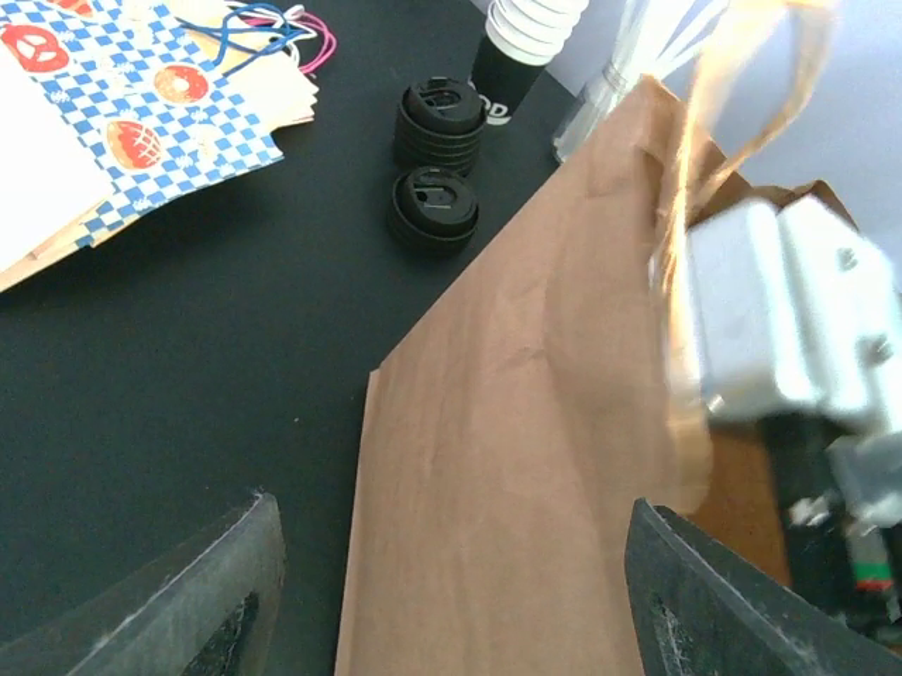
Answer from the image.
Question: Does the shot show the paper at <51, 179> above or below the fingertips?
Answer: Above.

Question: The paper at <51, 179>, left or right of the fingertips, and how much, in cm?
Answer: 28 cm left.

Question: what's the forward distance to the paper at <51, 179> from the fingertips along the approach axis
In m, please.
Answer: 0.31 m.

